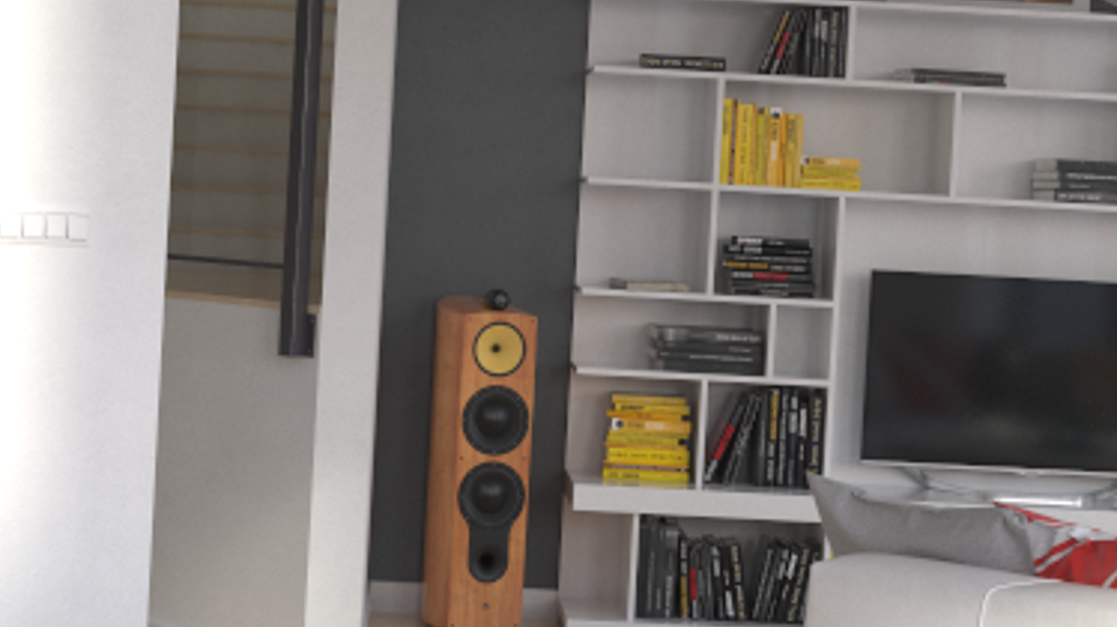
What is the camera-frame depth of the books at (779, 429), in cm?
850.6
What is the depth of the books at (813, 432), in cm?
850.4
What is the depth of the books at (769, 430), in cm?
850.2
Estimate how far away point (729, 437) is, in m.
8.438
